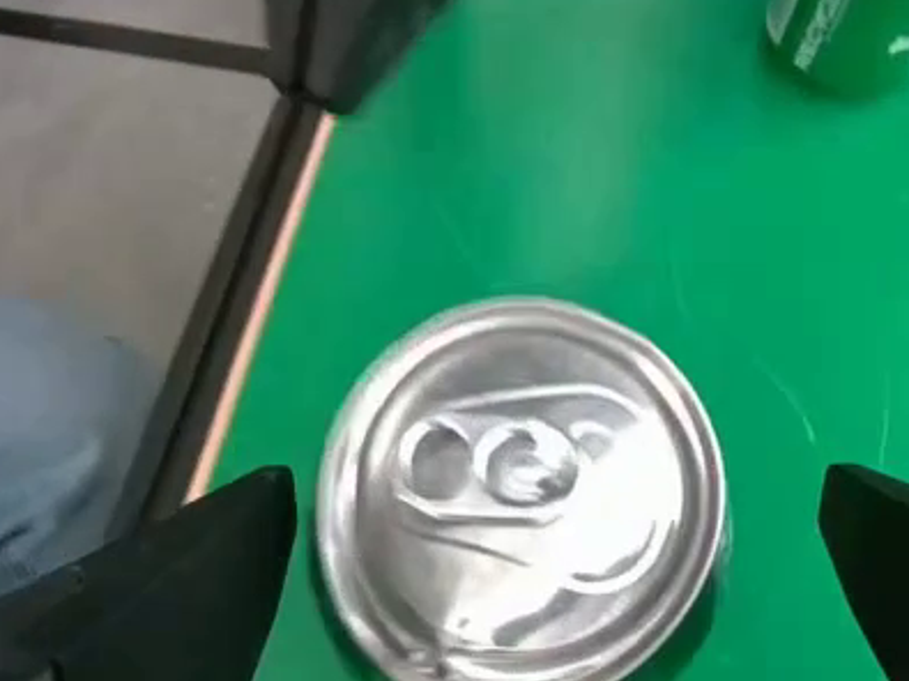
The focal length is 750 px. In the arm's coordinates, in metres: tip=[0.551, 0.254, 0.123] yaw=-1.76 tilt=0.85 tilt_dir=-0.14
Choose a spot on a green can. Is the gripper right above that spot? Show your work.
Green can: at (525, 502)
Going straight down, the gripper lands at: (574, 506)
Offset right in the image ~ -0.006 m
Offset up in the image ~ -0.003 m
Image right, in the arm's axes = (cos(yaw), sin(yaw)) = (cos(-1.76), sin(-1.76)) = (-0.188, -0.982)
Image up, in the arm's axes = (-sin(yaw), cos(yaw)) = (0.982, -0.188)
Move = offset right * image right + offset up * image up = -0.006 * (-0.188, -0.982) + (-0.003) * (0.982, -0.188) = (-0.002, 0.006) m
Target = tip + move = (0.551, 0.254) + (-0.002, 0.006) = (0.549, 0.260) m
Length of the move = sqrt((-0.002)**2 + 0.006**2) = 0.006 m
Lined up (within 0.02 m)? 0.006 < 0.02, so yes
